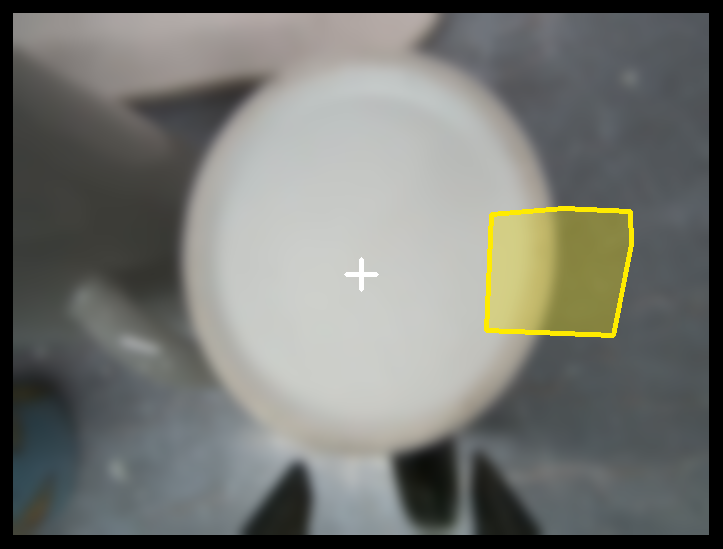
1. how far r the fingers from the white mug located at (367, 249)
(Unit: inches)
2.6 inches.
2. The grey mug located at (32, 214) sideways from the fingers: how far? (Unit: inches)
Left: 3.0 inches.
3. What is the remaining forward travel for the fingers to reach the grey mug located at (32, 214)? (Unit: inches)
0.3 inches.
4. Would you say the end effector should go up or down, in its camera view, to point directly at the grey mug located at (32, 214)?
Up.
